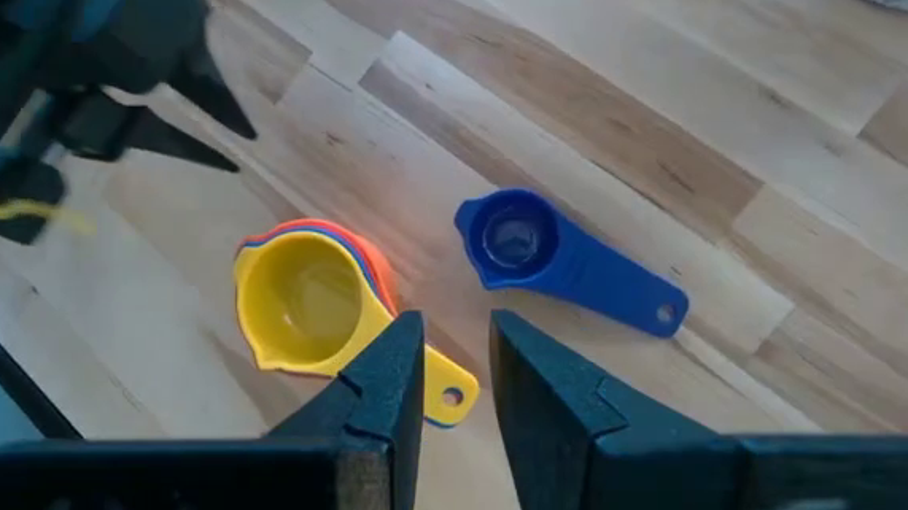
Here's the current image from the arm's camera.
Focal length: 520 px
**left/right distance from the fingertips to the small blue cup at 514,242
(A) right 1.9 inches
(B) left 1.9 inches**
(A)

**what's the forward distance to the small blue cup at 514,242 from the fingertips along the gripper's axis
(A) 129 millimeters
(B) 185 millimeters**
(B)

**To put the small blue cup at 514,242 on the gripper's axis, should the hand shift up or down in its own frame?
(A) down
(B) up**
(A)

